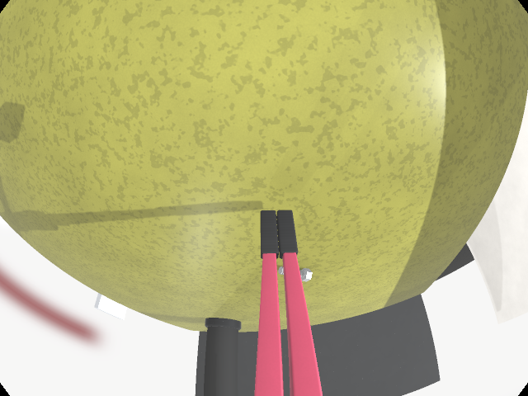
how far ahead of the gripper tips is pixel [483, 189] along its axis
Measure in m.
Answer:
Projected onto the approach axis, the distance from the fingertips to pixel [483, 189] comes to 0.008 meters.
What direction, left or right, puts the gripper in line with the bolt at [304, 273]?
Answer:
To center on the bolt at [304, 273], the arm must translate right.
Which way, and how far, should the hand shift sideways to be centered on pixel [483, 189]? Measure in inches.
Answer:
The off-center distance of pixel [483, 189] from the gripper centerline is 9.1 inches to the right.
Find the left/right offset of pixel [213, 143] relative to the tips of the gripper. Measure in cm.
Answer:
The lateral offset of pixel [213, 143] from the gripper fingertips is 3.4 centimeters to the left.
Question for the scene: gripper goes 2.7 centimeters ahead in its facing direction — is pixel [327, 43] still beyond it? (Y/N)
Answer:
N
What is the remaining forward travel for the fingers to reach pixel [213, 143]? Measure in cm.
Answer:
The fingertips would come level with pixel [213, 143] after a forward move of 1.1 centimeters.
